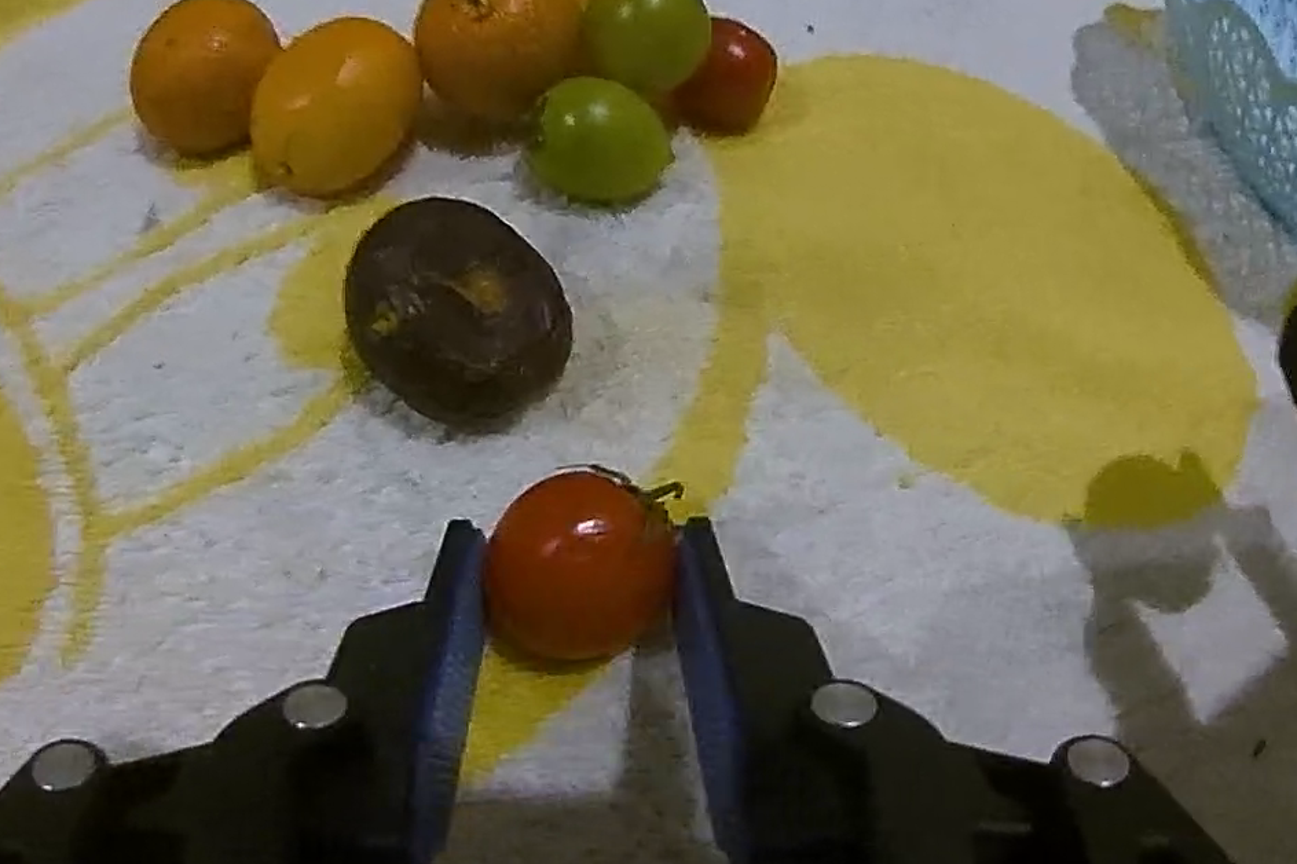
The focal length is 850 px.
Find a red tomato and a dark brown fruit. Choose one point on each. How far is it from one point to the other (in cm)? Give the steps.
Red tomato: at (582, 581), depth ~ 10.9 cm
Dark brown fruit: at (458, 310), depth ~ 13.7 cm
Gap in the image plane ~ 4.2 cm
Depth gap = 13.7 - 10.9 = 2.8 cm
Total distance = sqrt(gap in the image plane**2 + depth gap**2) = sqrt(4.2**2 + 2.8**2) = 5.0 cm
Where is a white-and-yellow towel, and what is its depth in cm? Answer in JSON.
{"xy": [933, 248], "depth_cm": 18.3}
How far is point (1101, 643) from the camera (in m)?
0.12
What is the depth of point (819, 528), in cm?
13.9
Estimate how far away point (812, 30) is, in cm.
23.7
